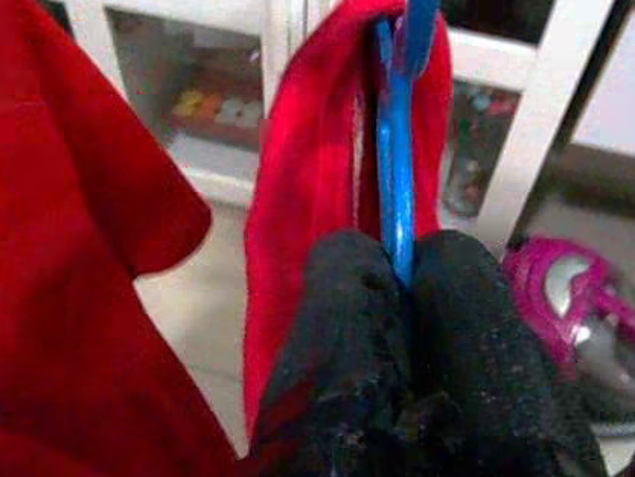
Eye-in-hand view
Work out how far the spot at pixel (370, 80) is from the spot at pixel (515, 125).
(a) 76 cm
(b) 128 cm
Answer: (a) 76 cm
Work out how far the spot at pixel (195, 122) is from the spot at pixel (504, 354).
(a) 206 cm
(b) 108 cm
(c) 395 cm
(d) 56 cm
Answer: (b) 108 cm
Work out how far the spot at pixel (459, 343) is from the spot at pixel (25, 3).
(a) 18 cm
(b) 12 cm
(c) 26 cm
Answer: (c) 26 cm
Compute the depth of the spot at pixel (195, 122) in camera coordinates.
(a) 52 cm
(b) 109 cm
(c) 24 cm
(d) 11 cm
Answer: (b) 109 cm
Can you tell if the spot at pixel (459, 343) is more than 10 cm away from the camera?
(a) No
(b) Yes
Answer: (a) No
